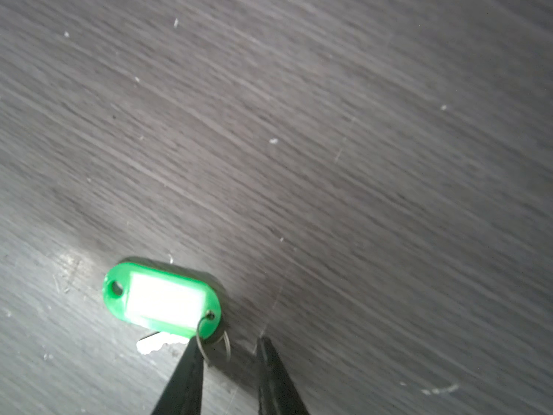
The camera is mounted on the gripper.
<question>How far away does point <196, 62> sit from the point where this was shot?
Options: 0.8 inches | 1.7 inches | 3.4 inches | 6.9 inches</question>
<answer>3.4 inches</answer>
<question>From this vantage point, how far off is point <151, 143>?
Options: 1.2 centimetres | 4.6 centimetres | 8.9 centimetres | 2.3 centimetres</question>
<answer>8.9 centimetres</answer>
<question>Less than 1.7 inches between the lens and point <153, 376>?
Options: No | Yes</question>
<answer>No</answer>
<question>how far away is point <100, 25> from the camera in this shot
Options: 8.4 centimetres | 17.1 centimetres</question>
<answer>8.4 centimetres</answer>
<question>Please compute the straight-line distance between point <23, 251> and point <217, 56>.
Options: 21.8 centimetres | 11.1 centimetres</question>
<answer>11.1 centimetres</answer>
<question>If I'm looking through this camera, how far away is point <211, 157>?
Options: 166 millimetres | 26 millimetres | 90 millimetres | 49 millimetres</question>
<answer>90 millimetres</answer>
